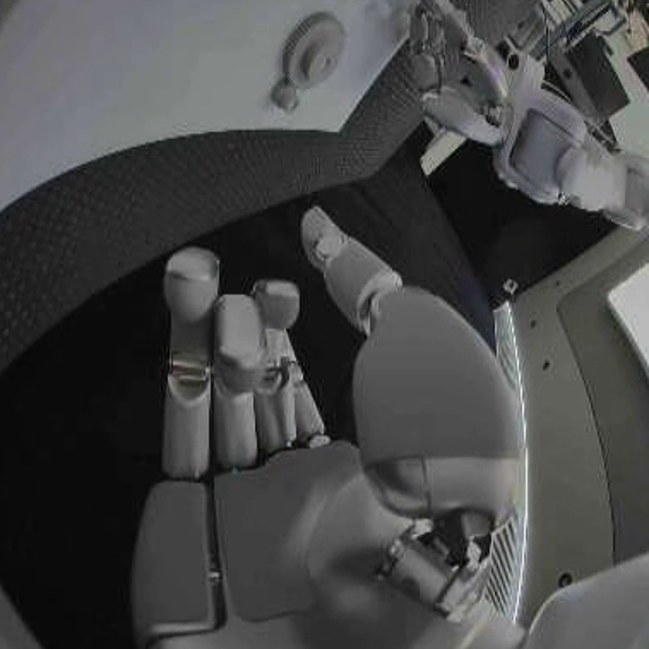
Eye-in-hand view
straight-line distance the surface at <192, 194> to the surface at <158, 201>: 4.0 cm.
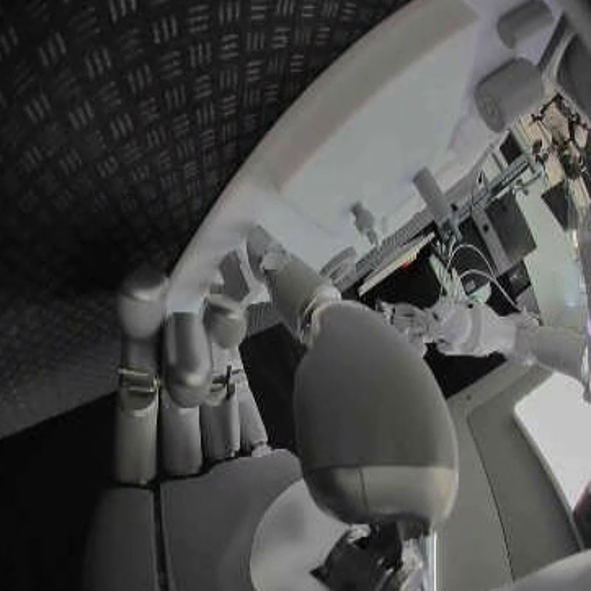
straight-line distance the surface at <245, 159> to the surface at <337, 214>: 6.8 cm.
